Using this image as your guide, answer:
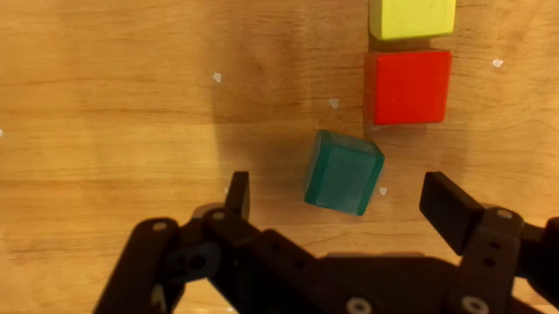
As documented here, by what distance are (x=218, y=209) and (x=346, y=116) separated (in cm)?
11.8

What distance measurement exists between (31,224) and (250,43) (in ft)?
0.694

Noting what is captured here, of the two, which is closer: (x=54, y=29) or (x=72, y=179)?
(x=54, y=29)

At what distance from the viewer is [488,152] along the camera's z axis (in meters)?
0.207

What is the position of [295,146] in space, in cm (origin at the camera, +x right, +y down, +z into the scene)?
(0.9, -0.8, 21.2)

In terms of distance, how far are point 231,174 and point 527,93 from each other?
0.629 ft

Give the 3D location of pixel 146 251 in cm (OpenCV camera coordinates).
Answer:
(-3.9, 2.7, 9.3)

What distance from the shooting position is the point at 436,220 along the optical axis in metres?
0.148

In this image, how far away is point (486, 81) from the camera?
0.633ft

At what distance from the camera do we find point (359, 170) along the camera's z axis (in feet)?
0.594

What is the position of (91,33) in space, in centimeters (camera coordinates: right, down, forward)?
(-11.5, -7.6, 19.4)

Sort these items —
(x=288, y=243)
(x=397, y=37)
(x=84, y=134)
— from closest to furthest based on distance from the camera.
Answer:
(x=288, y=243), (x=397, y=37), (x=84, y=134)

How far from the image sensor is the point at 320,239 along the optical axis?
0.233 metres

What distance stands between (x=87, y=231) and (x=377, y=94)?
22.5cm

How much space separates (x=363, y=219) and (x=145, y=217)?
156 mm

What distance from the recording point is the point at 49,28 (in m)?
0.194

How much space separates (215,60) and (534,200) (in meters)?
0.229

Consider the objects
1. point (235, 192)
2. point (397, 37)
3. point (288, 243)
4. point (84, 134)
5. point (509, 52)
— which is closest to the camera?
point (288, 243)

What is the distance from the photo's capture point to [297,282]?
0.076m

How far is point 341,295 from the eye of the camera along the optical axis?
7.0cm

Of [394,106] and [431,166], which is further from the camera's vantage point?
[431,166]

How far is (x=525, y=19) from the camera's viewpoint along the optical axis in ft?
0.593

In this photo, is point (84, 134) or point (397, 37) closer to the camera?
point (397, 37)
